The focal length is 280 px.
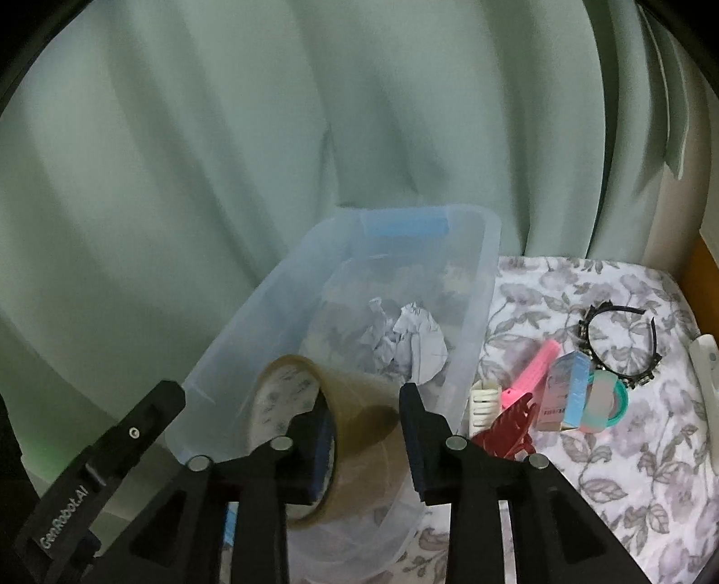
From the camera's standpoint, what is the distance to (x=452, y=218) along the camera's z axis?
0.264m

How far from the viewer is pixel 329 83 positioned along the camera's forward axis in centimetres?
28.8

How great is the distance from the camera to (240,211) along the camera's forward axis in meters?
0.385

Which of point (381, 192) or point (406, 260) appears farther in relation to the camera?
point (381, 192)

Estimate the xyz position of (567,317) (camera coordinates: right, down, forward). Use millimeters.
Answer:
(279, 27, 296)

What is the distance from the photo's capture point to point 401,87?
0.258 metres

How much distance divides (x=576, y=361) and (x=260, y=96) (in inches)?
18.68

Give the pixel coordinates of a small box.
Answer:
[568,392]

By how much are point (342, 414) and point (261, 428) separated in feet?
0.257

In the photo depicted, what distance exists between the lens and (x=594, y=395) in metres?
0.190

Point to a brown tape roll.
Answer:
(359, 405)

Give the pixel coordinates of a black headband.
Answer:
(630, 342)

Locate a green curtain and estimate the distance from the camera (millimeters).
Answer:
(223, 157), 322 millimeters

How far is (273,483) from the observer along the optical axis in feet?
0.187

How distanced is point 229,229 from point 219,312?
0.128 meters

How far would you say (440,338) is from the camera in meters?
0.300

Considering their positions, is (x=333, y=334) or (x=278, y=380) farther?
(x=333, y=334)

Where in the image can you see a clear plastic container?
[476, 287]

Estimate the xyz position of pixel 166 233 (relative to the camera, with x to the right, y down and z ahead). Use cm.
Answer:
(-25.4, -8.3, 29.8)

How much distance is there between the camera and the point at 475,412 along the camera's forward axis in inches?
9.12

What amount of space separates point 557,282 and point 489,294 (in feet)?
0.888

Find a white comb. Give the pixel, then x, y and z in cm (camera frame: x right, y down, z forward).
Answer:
(483,401), at (11.8, 10.2, 23.1)
